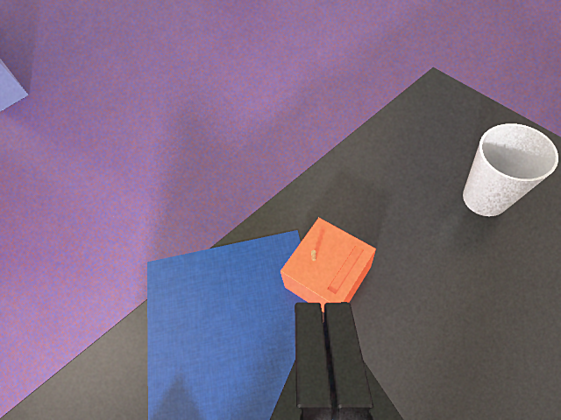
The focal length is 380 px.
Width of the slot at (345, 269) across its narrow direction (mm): 12
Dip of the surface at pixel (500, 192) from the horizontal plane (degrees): 83
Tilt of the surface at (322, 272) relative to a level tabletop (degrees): 0
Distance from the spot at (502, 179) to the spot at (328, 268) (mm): 230
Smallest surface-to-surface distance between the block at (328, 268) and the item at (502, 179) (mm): 162
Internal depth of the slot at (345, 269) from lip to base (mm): 4
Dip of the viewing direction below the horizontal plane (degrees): 60
